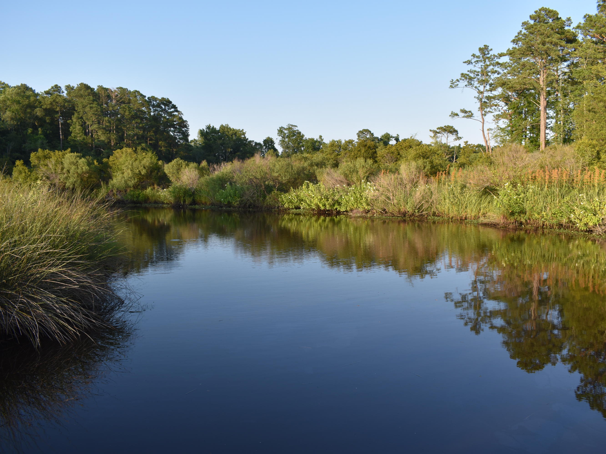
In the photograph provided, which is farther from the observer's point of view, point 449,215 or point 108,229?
point 449,215

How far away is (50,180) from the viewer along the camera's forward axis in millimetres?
29447

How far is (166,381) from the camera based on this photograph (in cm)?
450

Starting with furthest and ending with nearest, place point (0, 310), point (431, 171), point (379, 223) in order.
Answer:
point (431, 171) → point (379, 223) → point (0, 310)

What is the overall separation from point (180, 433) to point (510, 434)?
254 centimetres

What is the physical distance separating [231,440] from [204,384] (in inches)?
39.9

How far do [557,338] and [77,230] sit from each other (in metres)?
6.74

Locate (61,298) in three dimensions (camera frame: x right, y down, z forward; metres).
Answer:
(-2.85, 0.84, 5.54)

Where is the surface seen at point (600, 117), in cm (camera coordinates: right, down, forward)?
(1874, -692, 2859)

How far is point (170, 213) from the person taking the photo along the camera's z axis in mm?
29192

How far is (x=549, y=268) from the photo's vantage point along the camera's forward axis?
9318 millimetres

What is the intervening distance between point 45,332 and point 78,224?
2276 mm

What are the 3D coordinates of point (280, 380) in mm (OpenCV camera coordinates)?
(-220, 1481, 4465)

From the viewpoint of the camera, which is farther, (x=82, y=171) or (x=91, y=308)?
(x=82, y=171)

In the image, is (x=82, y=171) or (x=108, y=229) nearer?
(x=108, y=229)

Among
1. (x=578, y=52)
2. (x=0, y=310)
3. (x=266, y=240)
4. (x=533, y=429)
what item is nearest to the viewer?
(x=533, y=429)

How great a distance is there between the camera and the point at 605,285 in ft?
25.9

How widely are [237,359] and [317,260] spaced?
609cm

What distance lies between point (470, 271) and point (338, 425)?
6493 millimetres

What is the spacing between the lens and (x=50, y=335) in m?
5.76

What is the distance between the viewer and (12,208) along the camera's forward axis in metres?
6.22

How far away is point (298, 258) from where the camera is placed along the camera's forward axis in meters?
11.3

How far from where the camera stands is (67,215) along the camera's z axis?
7.06 m
